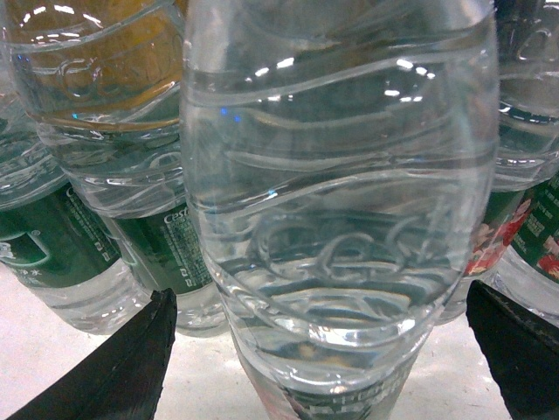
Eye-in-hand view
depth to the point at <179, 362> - 210 mm
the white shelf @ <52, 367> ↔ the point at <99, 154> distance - 170 mm
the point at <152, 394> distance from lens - 84 mm
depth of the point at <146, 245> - 144 mm
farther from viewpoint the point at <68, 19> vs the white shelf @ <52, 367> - the white shelf @ <52, 367>
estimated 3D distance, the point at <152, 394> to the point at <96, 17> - 103 mm
